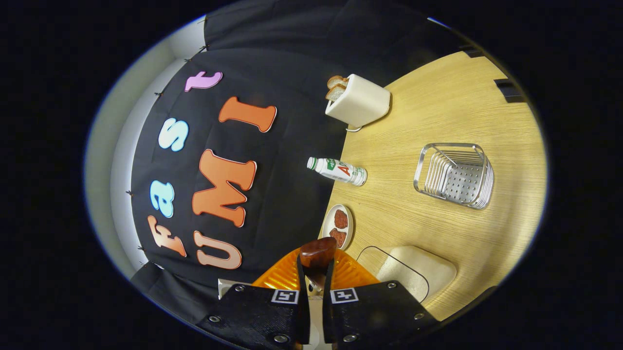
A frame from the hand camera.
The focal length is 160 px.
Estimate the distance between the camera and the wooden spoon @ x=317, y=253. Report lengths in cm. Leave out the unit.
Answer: 10.1
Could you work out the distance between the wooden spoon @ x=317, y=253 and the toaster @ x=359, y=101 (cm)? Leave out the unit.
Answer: 43.9
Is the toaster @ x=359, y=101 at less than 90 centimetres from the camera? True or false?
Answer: true
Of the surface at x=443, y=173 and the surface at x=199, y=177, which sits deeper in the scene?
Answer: surface at x=199, y=177
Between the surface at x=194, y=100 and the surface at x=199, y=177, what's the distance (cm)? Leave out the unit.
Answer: 50.6
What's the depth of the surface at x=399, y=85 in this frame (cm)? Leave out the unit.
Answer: 36.1
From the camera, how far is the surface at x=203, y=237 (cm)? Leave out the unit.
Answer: 66.0
